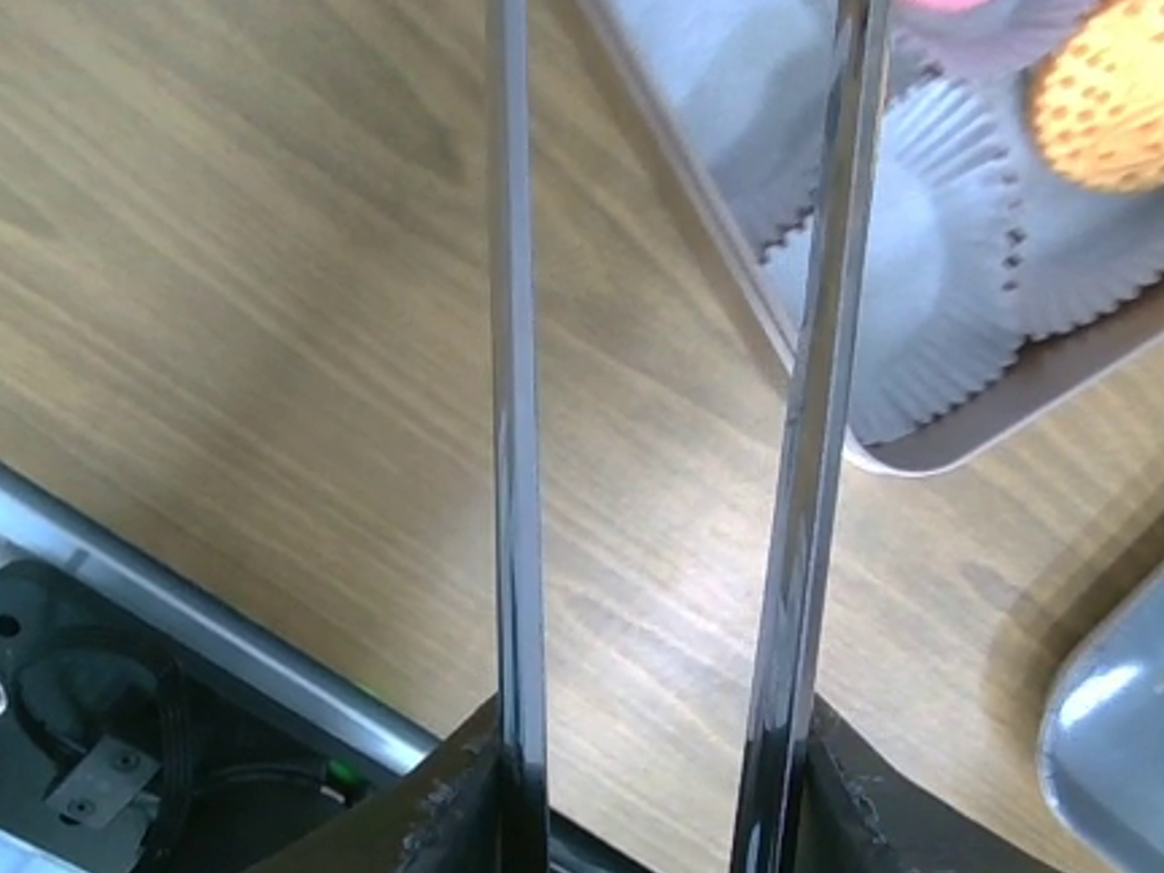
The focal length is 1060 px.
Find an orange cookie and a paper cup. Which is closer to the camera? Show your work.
Orange cookie: at (1151, 87), depth ≈ 23.5 cm
Paper cup: at (936, 330), depth ≈ 26.2 cm
Compare the depths: 23.5 < 26.2
Answer: orange cookie
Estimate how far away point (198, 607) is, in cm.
27.3
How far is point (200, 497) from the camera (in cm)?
26.3
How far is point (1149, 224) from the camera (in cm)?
25.5
